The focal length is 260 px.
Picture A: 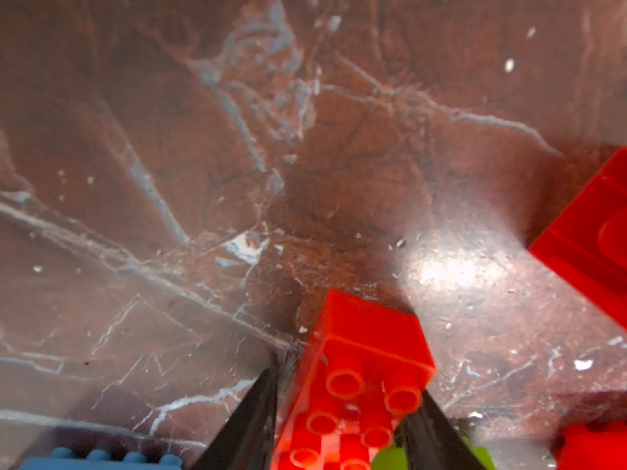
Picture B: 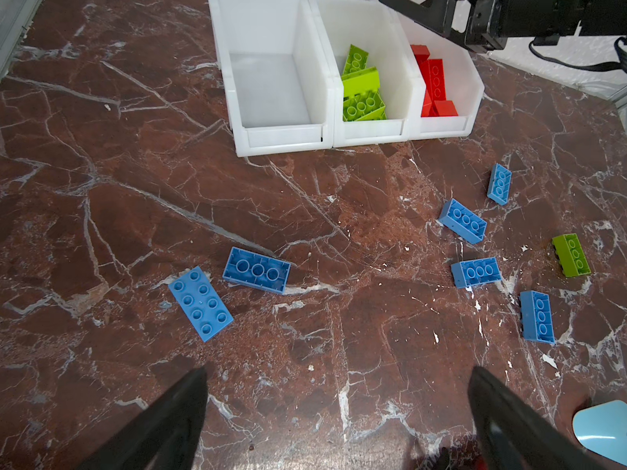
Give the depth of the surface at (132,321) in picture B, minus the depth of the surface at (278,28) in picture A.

218mm

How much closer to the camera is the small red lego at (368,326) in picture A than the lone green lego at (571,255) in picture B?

314mm

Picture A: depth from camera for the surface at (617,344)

roughly 82mm

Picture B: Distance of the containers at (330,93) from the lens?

roughly 310mm

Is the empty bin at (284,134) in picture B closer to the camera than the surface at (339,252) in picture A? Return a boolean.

false

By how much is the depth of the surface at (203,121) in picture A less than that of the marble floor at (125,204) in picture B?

238mm

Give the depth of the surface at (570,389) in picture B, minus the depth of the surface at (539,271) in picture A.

272mm

